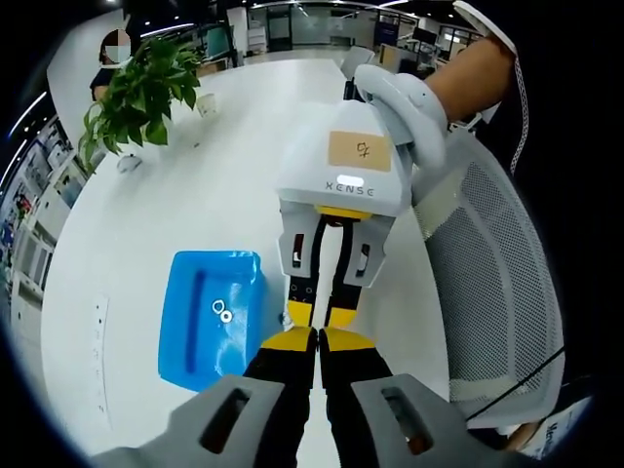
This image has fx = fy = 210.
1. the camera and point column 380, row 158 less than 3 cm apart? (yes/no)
no
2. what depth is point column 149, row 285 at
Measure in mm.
249 mm
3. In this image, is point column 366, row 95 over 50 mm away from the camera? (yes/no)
yes
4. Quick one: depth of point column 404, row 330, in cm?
22.6 cm
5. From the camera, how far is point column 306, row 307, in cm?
16.2 cm
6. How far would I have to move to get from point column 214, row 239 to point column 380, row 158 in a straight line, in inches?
11.4 in
